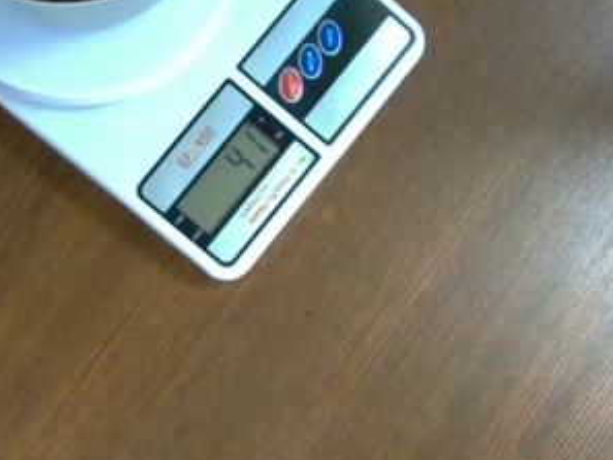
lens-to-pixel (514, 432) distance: 32.8 cm
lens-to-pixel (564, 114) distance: 35.6 cm
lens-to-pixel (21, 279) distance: 30.1 cm
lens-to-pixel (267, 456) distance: 30.7 cm
